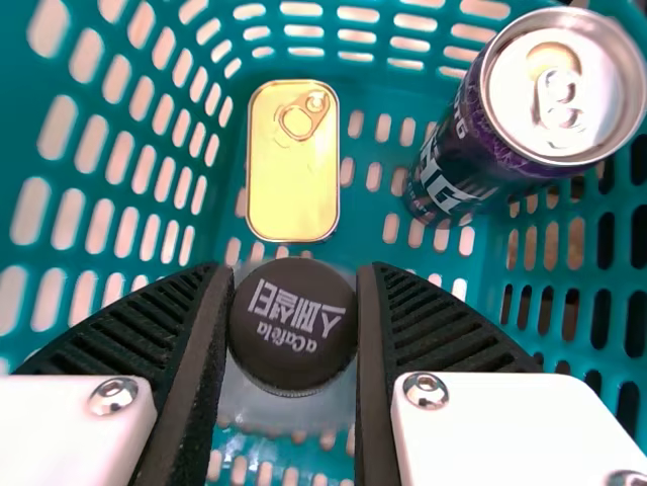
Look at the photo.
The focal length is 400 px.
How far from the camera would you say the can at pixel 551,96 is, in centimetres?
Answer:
~13.2 cm
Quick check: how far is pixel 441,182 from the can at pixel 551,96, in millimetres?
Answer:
~65 mm
